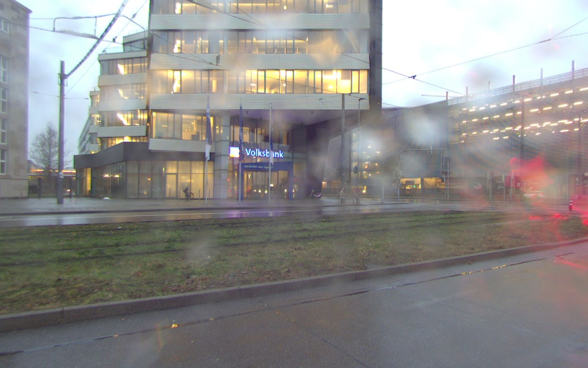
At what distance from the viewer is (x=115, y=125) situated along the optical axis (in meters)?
53.2

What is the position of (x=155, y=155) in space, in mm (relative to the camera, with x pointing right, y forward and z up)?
(-14152, 37393, 2841)

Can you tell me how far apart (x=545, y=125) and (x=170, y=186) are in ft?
242

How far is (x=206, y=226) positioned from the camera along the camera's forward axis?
1167cm

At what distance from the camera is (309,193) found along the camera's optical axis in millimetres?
40186

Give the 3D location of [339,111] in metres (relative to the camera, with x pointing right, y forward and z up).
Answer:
(4.56, 37.22, 6.95)

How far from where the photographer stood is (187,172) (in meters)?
38.0

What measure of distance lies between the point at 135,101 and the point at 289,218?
45.4 m

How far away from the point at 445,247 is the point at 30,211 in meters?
16.9

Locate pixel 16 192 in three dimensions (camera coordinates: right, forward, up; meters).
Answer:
(-22.88, 29.88, -0.68)

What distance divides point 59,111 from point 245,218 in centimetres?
1672

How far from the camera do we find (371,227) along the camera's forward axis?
12.1 metres

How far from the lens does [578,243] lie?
9.81 metres

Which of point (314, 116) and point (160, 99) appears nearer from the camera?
point (160, 99)

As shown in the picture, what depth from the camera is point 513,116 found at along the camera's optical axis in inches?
3146

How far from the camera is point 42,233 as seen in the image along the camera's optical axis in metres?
9.91

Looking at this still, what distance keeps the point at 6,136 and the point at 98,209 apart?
1852 centimetres

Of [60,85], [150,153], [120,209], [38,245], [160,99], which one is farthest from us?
[150,153]

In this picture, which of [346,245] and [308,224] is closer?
[346,245]

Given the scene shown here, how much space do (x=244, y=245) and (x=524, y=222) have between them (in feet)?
38.7

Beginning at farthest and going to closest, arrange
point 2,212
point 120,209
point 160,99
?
point 160,99 > point 120,209 > point 2,212

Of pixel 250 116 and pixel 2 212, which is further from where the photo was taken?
pixel 250 116

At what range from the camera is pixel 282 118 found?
4096 cm
